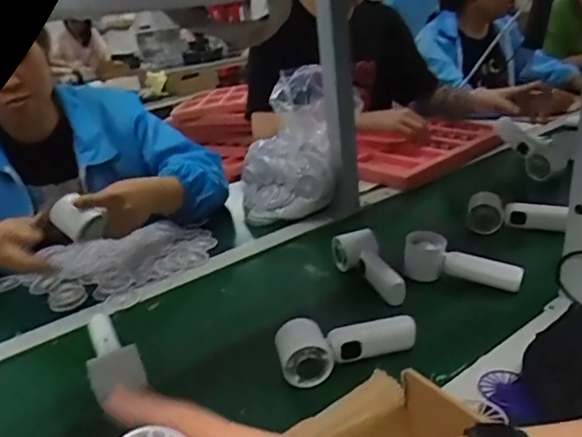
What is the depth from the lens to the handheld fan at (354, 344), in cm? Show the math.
Opposite edges: (274, 345), (415, 341)
Physical span parallel to the image plane ≈ 16.1 cm
Apparent span = √((415 − 274)² + (345 − 341)²) = 141 px
Focal length ≈ 510 px
Distance = focal length × physical span ÷ apparent span = 510 × 16.1 ÷ 141 = 58.2 cm
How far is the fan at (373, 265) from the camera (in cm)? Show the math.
Opposite edges: (346, 232), (394, 306)
Physical span parallel to the image plane ≈ 12.5 cm
Apparent span = √((394 − 346)² + (306 − 232)²) = 88 px
Distance = focal length × physical span ÷ apparent span = 510 × 12.5 ÷ 88 = 72.4 cm
